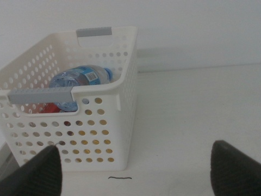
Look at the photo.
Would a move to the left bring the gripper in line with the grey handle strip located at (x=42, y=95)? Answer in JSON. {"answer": true}
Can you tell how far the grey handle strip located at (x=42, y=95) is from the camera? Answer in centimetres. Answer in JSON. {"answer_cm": 26.1}
